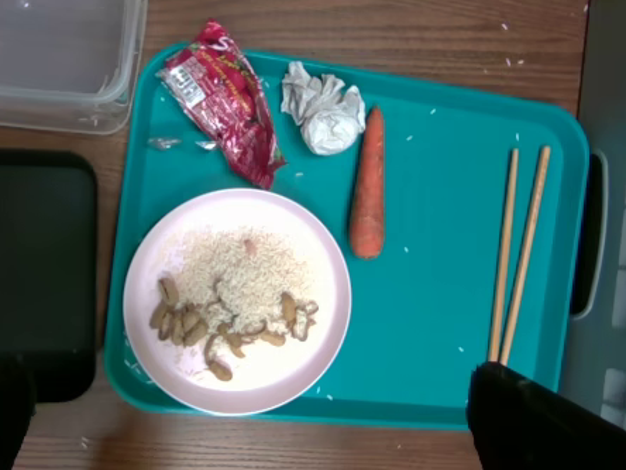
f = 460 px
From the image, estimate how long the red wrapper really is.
Roughly 12.0 centimeters

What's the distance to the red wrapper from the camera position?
Roughly 36.8 centimeters

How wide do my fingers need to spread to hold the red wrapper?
Roughly 5.6 centimeters

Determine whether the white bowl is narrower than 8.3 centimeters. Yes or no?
No

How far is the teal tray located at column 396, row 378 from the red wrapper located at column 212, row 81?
Roughly 30.7 centimeters

